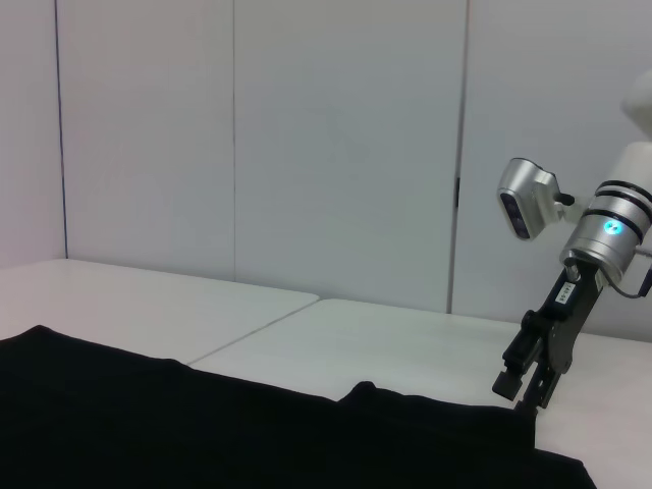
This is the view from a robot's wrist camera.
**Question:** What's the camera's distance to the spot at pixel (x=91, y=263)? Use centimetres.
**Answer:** 107.0 cm

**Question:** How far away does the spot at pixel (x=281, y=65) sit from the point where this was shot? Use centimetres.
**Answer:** 86.4 cm

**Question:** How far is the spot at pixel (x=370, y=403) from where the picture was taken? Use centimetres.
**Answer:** 53.7 cm

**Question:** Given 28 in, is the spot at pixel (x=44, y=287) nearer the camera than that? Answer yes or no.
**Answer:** no

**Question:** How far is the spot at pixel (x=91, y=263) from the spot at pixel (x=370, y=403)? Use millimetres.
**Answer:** 696 mm

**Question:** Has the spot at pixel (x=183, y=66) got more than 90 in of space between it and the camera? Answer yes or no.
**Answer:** no

